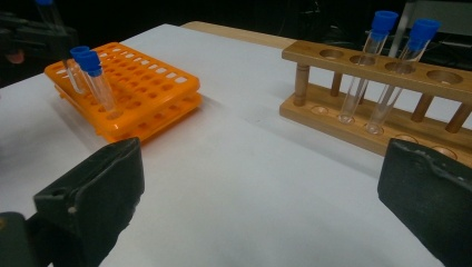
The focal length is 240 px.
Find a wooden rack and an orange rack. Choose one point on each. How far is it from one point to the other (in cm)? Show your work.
Wooden rack: at (312, 107), depth ≈ 28.9 cm
Orange rack: at (155, 88), depth ≈ 29.2 cm
Difference across the image ≈ 19.0 cm
Depth difference = 29.2 - 28.9 = 0.3 cm
Straight-line distance = √(difference across the image² + depth difference²) = √(19.0² + 0.3²) = 19.0 cm
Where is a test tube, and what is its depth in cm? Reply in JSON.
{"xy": [425, 28], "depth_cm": 17.6}
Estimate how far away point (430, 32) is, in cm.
17.7
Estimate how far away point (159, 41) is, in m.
0.547
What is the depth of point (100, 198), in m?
0.062
